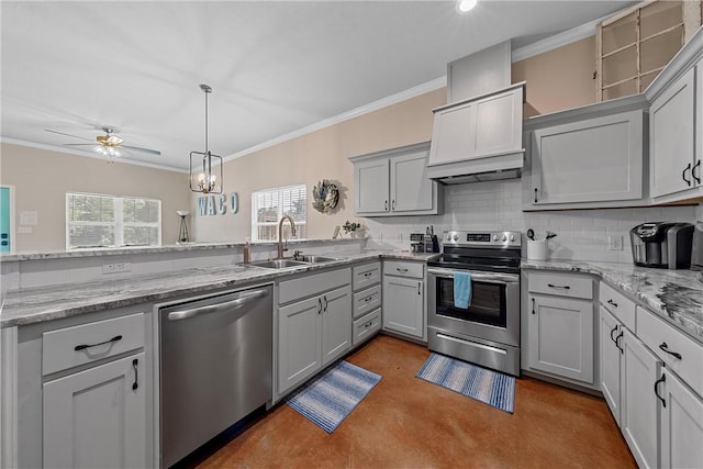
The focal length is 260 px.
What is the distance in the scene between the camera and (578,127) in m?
2.11

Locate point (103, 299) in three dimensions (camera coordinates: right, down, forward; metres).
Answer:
(-1.05, 0.28, 1.10)

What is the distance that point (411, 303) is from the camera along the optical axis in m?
2.67

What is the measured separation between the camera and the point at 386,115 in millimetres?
3574

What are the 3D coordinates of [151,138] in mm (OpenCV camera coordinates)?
(-3851, -1836, 4953)

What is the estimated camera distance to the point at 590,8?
2131 mm

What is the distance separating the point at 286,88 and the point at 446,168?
2.25 meters

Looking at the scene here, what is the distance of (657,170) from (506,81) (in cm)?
141

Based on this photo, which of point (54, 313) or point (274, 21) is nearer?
point (54, 313)

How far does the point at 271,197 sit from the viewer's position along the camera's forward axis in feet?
17.1

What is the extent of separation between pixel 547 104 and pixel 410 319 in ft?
8.23

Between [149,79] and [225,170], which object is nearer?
[149,79]

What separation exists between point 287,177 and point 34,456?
4352 mm

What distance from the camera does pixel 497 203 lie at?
8.98ft

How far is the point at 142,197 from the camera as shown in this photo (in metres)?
6.30

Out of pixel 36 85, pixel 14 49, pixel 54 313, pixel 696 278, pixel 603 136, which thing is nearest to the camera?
pixel 54 313

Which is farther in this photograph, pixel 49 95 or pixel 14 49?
pixel 49 95

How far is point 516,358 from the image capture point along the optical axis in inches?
83.0

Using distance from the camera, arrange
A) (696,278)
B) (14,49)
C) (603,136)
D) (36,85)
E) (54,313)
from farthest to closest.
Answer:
(36,85)
(14,49)
(603,136)
(696,278)
(54,313)

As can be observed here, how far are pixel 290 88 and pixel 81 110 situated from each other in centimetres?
320

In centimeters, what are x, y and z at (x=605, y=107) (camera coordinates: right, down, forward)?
(197, -99, 200)

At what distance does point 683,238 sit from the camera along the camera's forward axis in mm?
1726

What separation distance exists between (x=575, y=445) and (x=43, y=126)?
7.60 m
